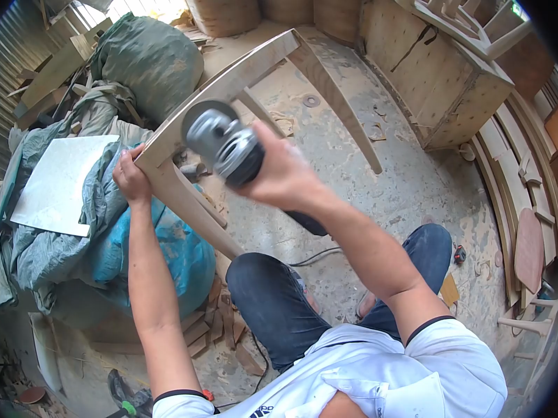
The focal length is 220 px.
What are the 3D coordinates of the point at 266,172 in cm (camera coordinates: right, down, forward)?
(-1.5, -4.5, 25.7)

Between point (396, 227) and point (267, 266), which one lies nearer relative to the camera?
point (267, 266)

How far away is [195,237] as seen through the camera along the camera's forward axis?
0.56 m

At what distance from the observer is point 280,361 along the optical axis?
1.457 feet

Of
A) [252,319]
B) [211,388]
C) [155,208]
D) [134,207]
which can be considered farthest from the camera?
[211,388]

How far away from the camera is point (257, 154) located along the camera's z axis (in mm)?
248

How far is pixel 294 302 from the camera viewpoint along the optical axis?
419 millimetres

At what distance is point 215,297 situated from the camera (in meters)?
0.75

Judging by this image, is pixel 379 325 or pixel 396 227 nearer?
pixel 379 325

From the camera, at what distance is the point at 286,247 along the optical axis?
33.23 inches

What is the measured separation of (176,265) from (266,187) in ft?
1.45

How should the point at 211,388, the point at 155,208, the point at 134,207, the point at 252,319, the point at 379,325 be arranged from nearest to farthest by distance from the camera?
the point at 134,207, the point at 252,319, the point at 379,325, the point at 155,208, the point at 211,388

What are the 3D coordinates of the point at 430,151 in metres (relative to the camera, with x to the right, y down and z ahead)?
(0.841, -0.318, 0.937)

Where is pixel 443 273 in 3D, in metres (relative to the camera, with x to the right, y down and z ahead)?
(0.394, 0.147, 0.381)

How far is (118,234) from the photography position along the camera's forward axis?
0.43m

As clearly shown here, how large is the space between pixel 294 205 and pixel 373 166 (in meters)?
0.41

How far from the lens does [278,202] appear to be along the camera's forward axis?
0.26 m

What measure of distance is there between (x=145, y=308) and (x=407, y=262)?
406 mm

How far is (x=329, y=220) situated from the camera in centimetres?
26.0

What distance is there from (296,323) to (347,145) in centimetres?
84.2

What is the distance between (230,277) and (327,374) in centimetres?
25.7

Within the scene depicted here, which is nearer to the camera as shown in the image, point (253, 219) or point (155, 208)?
point (155, 208)

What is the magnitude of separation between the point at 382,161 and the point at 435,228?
628mm
